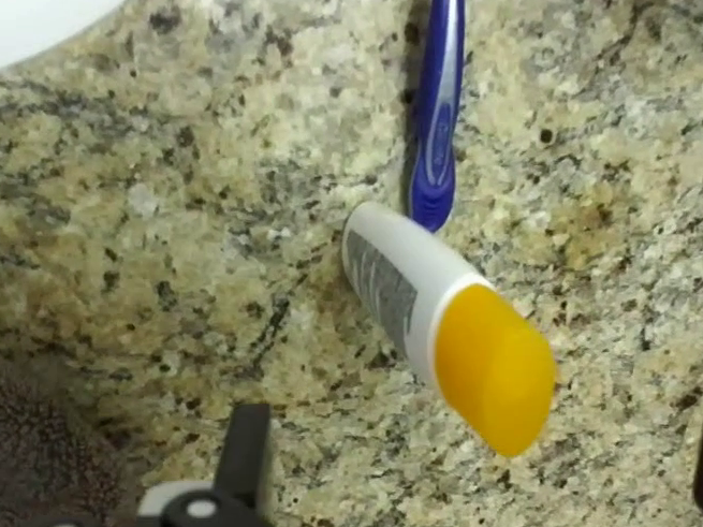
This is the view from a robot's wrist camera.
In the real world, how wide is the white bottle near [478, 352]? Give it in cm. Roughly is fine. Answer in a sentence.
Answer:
The width of the white bottle near [478, 352] is 3 cm.
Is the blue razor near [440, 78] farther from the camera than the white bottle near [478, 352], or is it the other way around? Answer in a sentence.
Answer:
Comparing the white bottle near [478, 352] and the blue razor near [440, 78], the more distant object is the blue razor.
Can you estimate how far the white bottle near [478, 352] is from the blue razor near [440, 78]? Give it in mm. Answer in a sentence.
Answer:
The distance from the blue razor near [440, 78] to the white bottle near [478, 352] is 100 mm.
